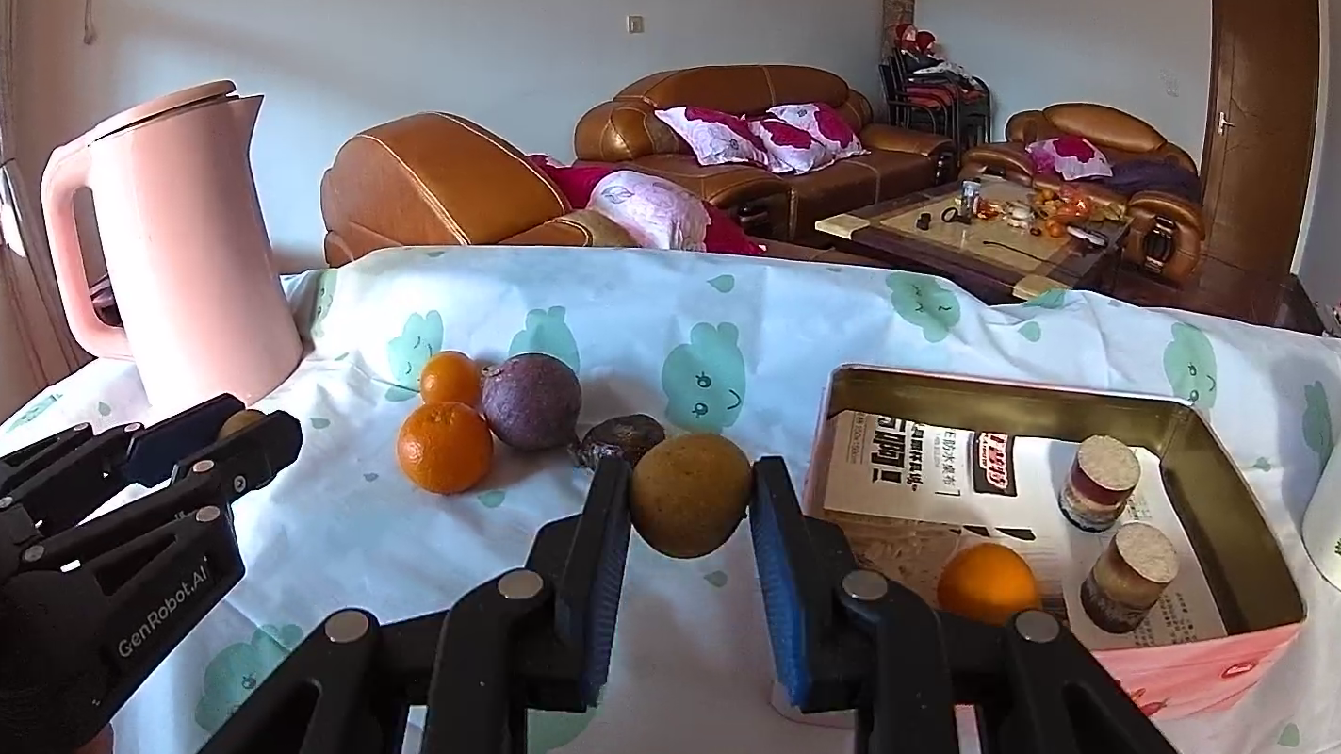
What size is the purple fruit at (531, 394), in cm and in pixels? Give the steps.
Real span ≈ 4.6 cm
Opposite edges: (531, 352), (531, 450)
Span in the image = 450 − 352 = 98 px
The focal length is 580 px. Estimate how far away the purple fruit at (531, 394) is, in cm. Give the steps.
Depth = focal length × real span / span in the image = 580 × 4.6 / 98 = 27.2 cm
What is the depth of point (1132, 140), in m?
2.688
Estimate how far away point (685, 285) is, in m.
0.313
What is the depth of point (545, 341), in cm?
31.4
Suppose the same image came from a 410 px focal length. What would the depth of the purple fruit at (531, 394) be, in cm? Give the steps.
Depth = focal length × real span / span in the image = 410 × 4.6 / 98 = 19.2 cm
